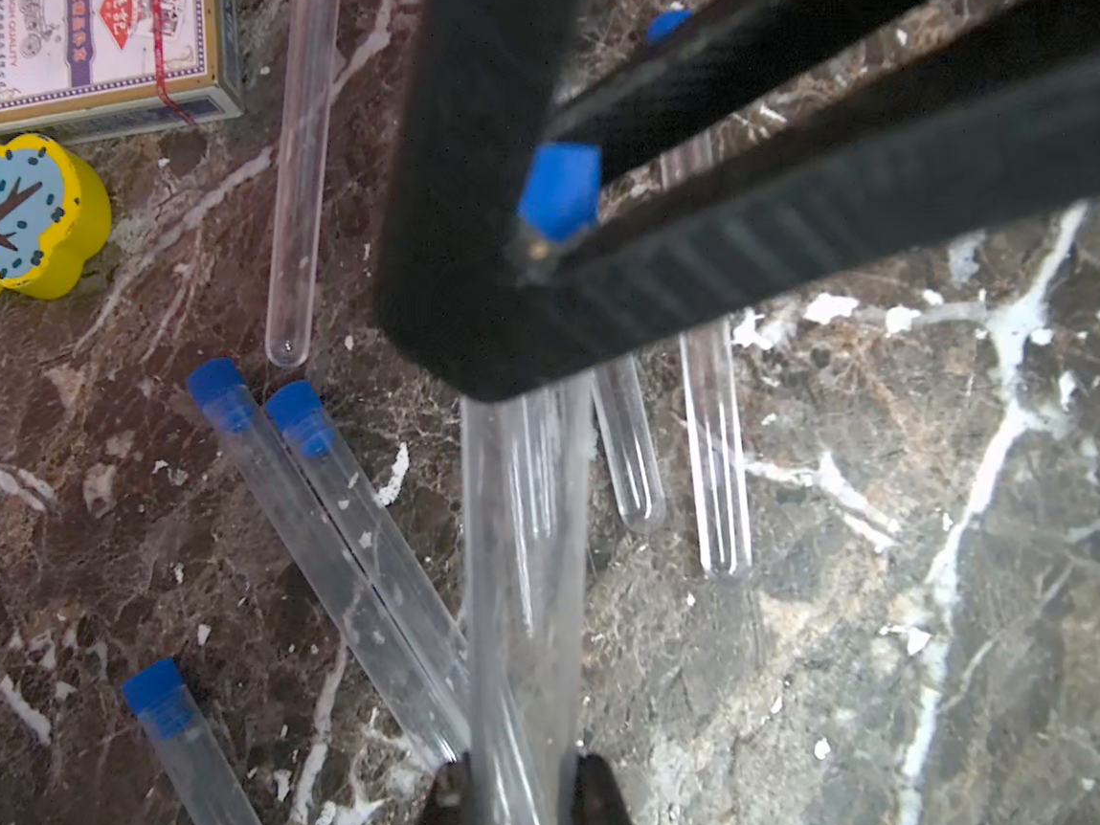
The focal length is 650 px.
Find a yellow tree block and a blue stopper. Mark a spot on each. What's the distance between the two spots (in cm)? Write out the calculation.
Yellow tree block: at (24, 234), depth ~ 21.3 cm
Blue stopper: at (292, 409), depth ~ 20.0 cm
Offset in the image plane ~ 10.7 cm
Depth offset = 21.3 - 20.0 = 1.3 cm
Distance = sqrt(offset in the image plane**2 + depth offset**2) = sqrt(10.7**2 + 1.3**2) = 10.8 cm
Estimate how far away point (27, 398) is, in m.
0.224
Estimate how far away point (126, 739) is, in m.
0.210
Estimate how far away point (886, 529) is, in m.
0.189
